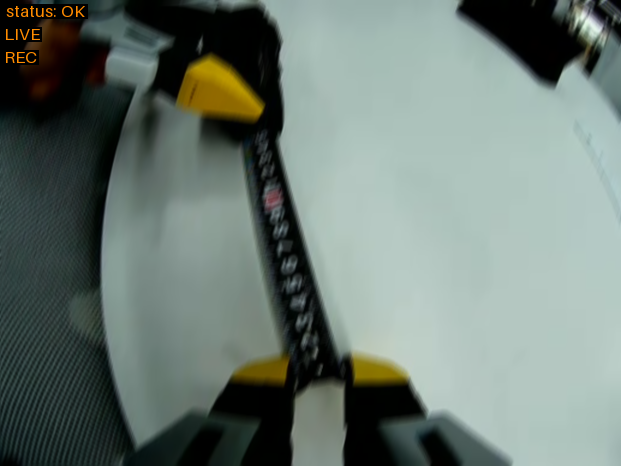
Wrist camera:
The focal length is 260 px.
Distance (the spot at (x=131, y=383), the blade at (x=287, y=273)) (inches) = 5.7
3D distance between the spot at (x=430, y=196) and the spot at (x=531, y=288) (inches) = 4.3
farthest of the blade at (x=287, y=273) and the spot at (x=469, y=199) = spot at (x=469, y=199)
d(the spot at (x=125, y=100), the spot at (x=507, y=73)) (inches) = 18.8
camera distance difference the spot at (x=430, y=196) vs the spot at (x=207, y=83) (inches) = 1.7
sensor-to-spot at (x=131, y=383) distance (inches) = 4.8
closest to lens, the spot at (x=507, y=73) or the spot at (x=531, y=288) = spot at (x=531, y=288)
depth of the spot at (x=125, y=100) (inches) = 8.2
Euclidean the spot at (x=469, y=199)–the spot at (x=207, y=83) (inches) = 7.2
